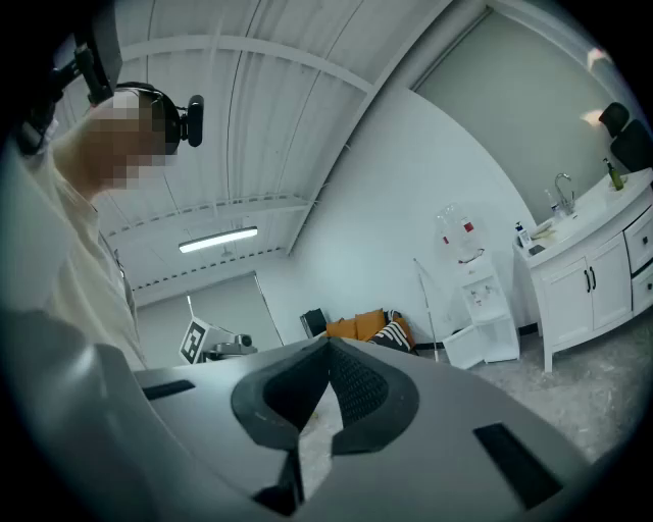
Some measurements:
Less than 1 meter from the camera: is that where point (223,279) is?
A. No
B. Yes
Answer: A
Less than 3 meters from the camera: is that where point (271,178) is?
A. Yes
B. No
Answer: A
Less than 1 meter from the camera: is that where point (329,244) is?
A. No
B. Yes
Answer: A
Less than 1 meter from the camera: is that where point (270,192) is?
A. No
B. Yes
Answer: A
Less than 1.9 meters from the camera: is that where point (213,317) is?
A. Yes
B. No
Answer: B
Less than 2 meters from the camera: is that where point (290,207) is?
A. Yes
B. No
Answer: B
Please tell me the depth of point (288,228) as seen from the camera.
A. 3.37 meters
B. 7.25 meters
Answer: A
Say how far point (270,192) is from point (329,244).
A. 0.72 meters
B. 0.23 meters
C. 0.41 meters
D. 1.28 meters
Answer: D
